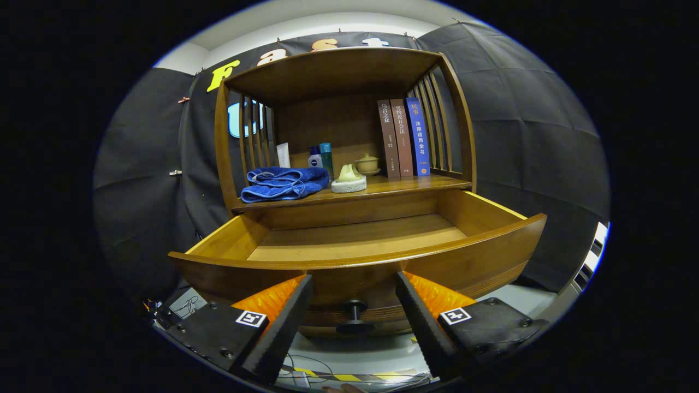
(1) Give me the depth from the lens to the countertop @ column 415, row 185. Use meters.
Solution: 0.351 m or so.
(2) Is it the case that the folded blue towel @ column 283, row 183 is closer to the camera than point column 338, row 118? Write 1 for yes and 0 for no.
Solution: 1
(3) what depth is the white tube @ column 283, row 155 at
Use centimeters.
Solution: That's 56.4 cm.
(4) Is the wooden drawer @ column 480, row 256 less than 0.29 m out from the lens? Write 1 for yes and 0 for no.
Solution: 1
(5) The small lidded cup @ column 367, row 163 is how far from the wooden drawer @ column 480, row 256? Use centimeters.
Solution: My estimate is 47.6 cm.
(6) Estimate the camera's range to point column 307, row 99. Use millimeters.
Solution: I'd say 559 mm.
